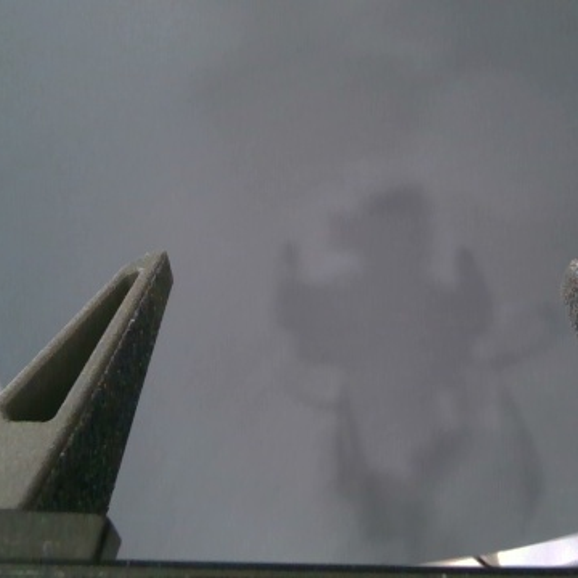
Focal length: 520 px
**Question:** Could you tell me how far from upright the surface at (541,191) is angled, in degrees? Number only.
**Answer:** 90

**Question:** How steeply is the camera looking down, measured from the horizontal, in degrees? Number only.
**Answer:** 76

